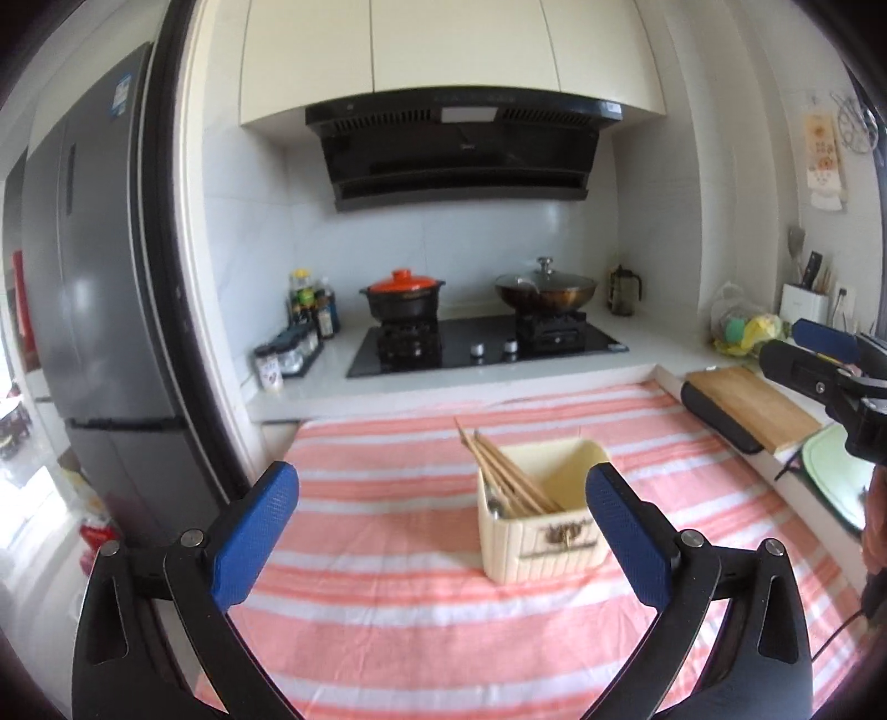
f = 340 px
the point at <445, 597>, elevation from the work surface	0.0 cm.
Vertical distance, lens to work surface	38.7 cm.
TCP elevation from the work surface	30.4 cm.
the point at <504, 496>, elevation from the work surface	8.7 cm.
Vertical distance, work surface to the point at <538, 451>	11.1 cm.
